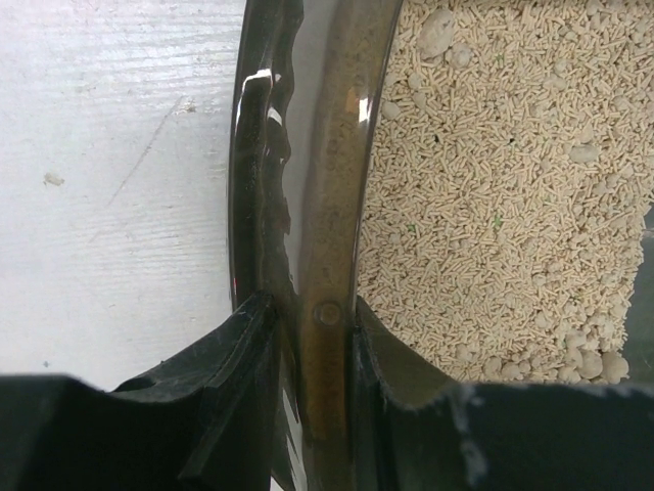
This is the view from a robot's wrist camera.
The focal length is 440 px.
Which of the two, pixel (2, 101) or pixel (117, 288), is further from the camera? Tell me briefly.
I'd go with pixel (117, 288).
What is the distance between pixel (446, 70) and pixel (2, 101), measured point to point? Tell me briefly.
About 19.5 centimeters.
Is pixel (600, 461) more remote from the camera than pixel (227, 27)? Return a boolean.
False
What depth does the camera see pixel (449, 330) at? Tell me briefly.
The camera is 23.6 centimeters from pixel (449, 330).
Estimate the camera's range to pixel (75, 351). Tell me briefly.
About 22.9 centimeters from the camera.
